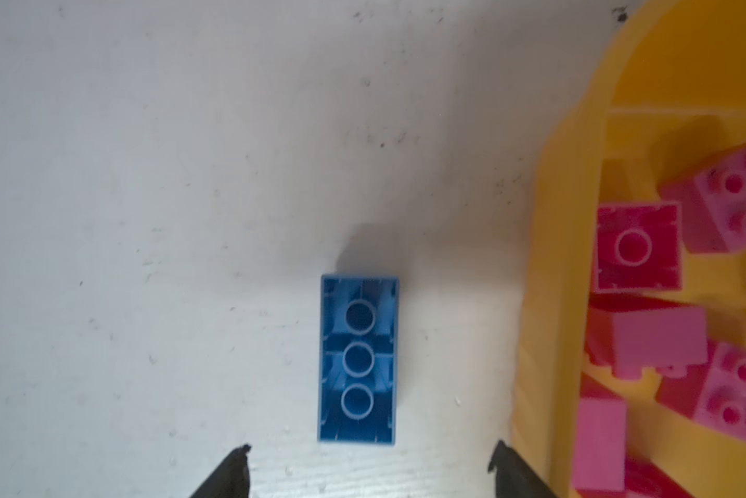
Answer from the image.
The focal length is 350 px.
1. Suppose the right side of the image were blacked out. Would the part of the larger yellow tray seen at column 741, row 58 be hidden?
Yes
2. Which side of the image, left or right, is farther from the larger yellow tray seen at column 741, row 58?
Left
